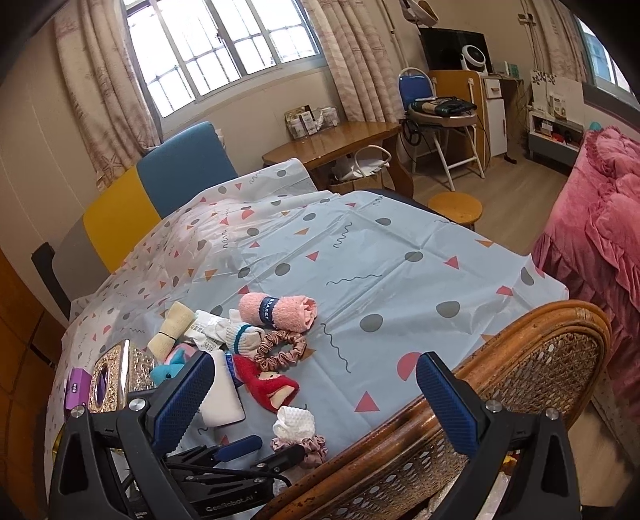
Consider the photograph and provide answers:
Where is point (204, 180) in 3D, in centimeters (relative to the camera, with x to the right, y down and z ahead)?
(-46.0, -41.3, 89.7)

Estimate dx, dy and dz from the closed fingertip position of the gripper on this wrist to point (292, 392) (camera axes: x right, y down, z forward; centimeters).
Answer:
(-2.7, 9.6, 13.5)

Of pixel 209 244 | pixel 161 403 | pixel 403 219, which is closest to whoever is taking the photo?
pixel 161 403

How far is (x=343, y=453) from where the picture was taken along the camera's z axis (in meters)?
0.125

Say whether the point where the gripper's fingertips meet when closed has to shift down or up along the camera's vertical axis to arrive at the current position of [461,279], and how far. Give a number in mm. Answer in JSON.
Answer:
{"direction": "up", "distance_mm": 36}

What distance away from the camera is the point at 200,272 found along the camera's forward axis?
0.503m

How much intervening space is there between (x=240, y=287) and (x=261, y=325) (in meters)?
0.126

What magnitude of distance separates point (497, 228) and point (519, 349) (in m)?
1.245

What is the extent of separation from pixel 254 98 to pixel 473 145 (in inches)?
56.53

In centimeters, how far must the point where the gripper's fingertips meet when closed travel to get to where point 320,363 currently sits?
18.3

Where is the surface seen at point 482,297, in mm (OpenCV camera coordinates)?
(218, 23, 264)

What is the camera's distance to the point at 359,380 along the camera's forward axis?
263 millimetres

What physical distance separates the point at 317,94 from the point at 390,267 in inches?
51.44

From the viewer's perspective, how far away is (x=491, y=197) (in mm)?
1183

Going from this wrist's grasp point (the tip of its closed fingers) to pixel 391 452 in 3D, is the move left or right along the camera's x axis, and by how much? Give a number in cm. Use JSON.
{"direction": "right", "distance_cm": 4.5}

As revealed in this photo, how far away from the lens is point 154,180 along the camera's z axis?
0.817 m

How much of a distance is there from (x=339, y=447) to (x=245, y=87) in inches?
59.73

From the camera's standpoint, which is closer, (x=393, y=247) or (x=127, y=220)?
(x=393, y=247)

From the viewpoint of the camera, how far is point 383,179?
3.515 ft

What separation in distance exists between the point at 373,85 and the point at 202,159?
3.177 feet

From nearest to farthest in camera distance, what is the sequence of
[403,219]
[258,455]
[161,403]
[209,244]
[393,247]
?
[161,403], [258,455], [393,247], [403,219], [209,244]

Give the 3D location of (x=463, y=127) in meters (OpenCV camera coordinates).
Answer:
(1.010, -1.027, 1.203)

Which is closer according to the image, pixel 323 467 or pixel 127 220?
pixel 323 467

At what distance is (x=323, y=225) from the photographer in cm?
51.6

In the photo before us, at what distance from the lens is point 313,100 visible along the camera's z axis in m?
1.147

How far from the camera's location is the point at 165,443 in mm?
59
